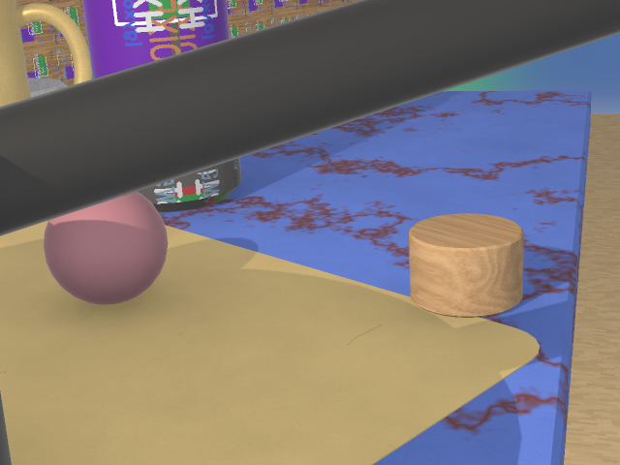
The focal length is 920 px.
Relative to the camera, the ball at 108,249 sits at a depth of 0.304m.
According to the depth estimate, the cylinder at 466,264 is 0.292m from the camera.
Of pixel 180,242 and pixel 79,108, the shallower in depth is pixel 79,108.
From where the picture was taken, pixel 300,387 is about 0.260m away.
